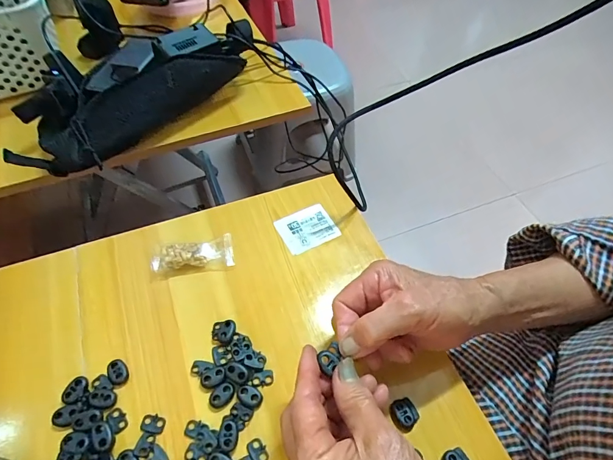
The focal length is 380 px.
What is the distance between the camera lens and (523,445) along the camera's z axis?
1.052 feet

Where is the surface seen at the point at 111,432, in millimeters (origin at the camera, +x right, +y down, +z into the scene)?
(-147, 153, 286)

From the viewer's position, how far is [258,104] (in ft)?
1.700

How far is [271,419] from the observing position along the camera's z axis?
0.999 feet

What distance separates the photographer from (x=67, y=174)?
440 millimetres

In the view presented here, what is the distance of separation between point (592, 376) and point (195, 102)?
513mm

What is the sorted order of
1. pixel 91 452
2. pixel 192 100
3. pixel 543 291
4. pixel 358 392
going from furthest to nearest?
pixel 192 100 > pixel 543 291 > pixel 91 452 > pixel 358 392

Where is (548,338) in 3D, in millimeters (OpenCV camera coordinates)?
(226, 101, 355)

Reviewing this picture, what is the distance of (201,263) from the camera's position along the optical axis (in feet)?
1.244

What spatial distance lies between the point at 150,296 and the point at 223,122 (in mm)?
254

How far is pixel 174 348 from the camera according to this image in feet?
1.102

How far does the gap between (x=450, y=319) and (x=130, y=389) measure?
0.854 ft

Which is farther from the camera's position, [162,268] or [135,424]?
[162,268]

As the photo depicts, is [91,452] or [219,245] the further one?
[219,245]

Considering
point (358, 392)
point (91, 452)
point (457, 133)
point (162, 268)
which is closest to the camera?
point (358, 392)

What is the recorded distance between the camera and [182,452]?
0.288 m

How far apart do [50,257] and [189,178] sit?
0.745 m

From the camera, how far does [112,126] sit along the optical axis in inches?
18.40

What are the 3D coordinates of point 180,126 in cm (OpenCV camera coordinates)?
(-16.7, -13.6, 50.2)

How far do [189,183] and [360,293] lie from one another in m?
0.921

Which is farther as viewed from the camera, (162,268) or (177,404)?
(162,268)

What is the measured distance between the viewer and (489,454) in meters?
0.288

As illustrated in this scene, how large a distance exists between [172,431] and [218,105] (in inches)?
16.07
